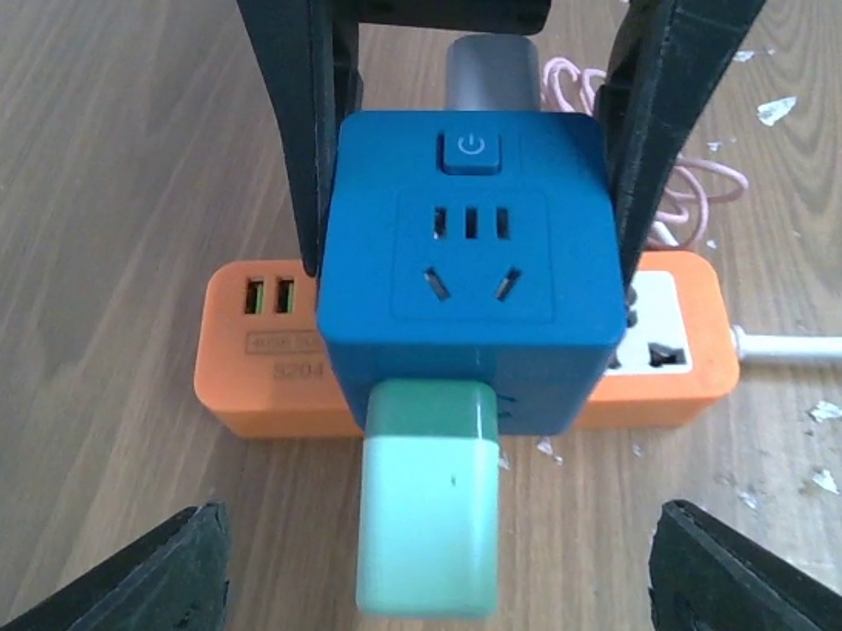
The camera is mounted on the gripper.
- left-right and up-down from the gripper axis to the blue cube socket: right by 0.7 centimeters, up by 3.1 centimeters
- gripper lateral delta to the orange power strip: left by 4.8 centimeters
- gripper advance to level with the blue cube socket: 4.1 centimeters
